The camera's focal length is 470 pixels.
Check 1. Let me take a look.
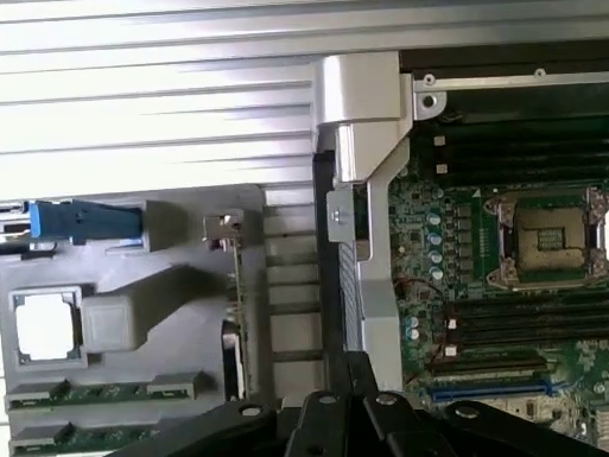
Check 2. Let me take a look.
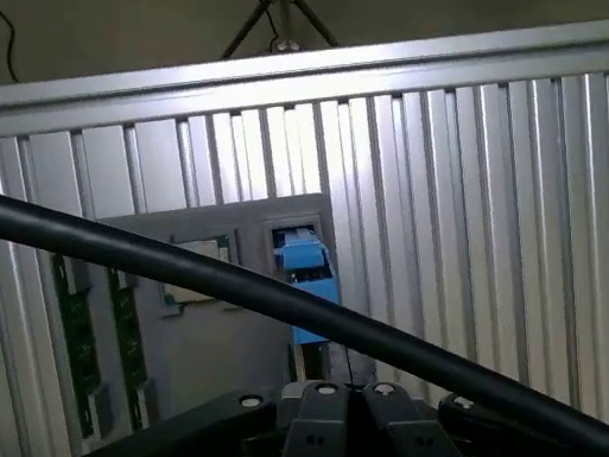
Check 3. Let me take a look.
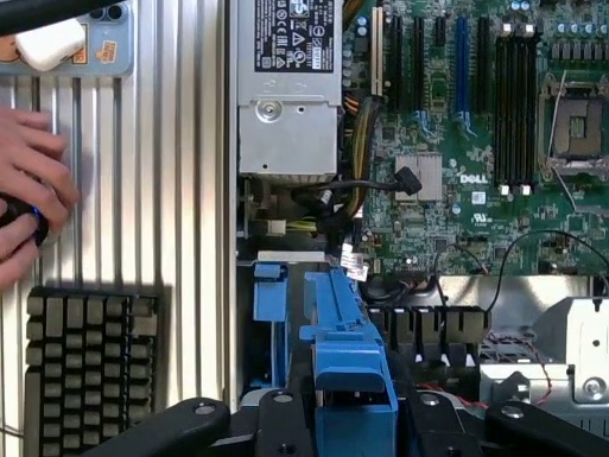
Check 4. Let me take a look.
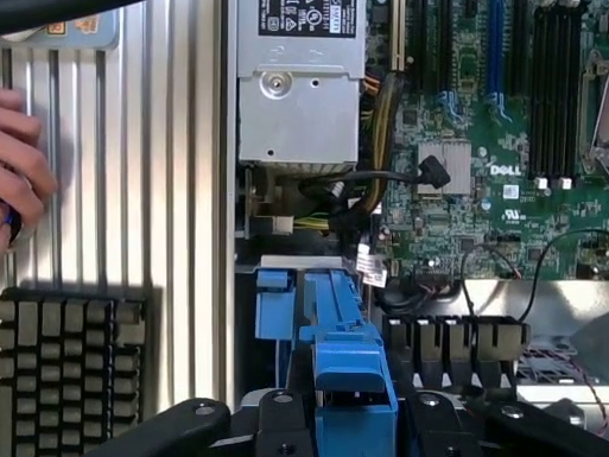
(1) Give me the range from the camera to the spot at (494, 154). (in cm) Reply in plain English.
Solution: About 39.5 centimeters.
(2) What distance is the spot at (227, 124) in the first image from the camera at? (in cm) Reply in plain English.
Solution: It's 37.5 centimeters away.
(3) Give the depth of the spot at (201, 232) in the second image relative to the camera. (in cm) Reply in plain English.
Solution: It's about 33.9 centimeters away.
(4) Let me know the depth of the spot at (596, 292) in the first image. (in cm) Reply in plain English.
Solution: The spot at (596, 292) in the first image sits about 36.0 centimeters away.
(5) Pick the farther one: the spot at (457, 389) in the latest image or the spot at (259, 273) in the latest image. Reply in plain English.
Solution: the spot at (457, 389) in the latest image
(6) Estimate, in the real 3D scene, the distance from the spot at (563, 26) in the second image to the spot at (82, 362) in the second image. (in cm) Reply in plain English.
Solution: Straight line: 43.0 centimeters.
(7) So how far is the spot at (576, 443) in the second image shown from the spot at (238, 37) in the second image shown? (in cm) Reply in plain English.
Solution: Best guess: 97.9 centimeters.
